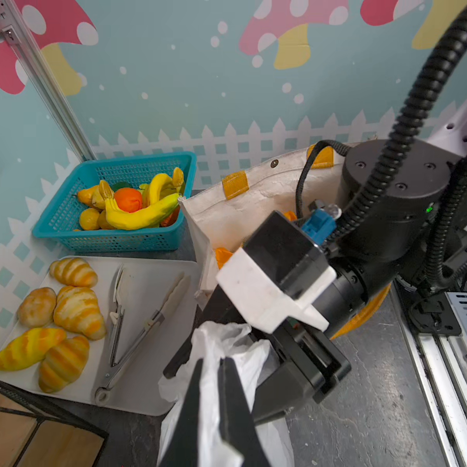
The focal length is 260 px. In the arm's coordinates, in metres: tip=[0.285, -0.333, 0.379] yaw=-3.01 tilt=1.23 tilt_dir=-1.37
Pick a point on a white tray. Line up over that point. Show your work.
White tray: at (134, 396)
Where the gripper would land: (261, 460)
Gap right in the picture ~ -0.197 m
Gap up in the picture ~ 0.077 m
Picture right, in the arm's axes = (cos(yaw), sin(yaw)) = (cos(-3.01), sin(-3.01)) = (-0.991, -0.131)
Picture up, in the arm's axes = (-sin(yaw), cos(yaw)) = (0.131, -0.991)
Move = gap right * picture right + gap up * picture up = -0.197 * (-0.991, -0.131) + 0.077 * (0.131, -0.991) = (0.205, -0.050) m
New position = tip + move = (0.285, -0.333) + (0.205, -0.050) = (0.490, -0.383) m
Distance to move = sqrt(0.205**2 + (-0.050)**2) = 0.211 m
Lined up to begin with (within 0.02 m)? 0.211 >= 0.02, so no
